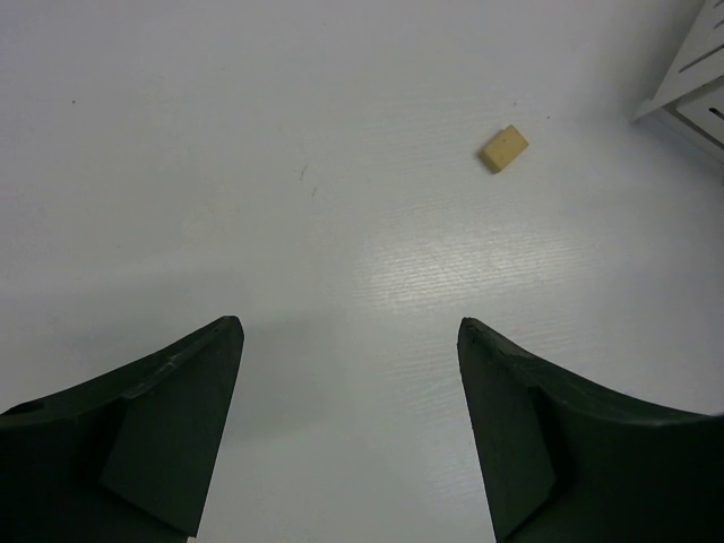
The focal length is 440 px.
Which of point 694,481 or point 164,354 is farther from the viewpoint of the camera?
point 164,354

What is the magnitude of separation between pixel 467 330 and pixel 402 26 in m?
0.301

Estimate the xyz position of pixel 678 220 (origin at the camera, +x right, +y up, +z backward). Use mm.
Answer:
(265, 48, -370)

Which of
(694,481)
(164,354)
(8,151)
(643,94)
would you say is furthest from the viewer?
(643,94)

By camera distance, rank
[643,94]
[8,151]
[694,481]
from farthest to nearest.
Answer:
1. [643,94]
2. [8,151]
3. [694,481]

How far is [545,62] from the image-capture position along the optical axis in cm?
36.1

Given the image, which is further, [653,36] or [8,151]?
[653,36]

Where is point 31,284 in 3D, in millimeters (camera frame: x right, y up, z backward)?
(-238, -5, -311)

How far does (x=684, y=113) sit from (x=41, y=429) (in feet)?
1.438

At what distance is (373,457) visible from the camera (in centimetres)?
33.3

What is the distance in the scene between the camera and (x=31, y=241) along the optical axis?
1.024ft

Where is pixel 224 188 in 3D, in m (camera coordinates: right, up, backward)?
(-0.105, 0.066, -0.328)

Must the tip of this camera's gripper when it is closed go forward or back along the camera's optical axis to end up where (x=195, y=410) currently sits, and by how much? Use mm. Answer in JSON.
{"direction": "back", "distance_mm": 39}

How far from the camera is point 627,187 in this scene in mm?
365

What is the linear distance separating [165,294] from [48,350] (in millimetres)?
90

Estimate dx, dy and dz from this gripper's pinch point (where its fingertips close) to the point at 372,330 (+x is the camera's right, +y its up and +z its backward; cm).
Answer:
(1.2, -2.4, -18.7)

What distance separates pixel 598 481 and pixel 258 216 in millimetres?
301

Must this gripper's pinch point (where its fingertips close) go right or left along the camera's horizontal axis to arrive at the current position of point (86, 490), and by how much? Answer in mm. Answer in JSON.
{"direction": "left", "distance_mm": 38}

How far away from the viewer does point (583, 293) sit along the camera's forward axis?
35.7 cm

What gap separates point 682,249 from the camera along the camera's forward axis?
14.52 inches

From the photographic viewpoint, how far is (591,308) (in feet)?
1.174

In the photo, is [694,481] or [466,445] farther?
[466,445]

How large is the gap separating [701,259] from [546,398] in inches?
15.26

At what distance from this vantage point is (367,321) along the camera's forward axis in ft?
1.105

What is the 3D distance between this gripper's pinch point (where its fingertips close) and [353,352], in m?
0.190

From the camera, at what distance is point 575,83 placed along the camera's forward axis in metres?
0.363

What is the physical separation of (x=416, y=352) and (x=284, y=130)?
0.646ft
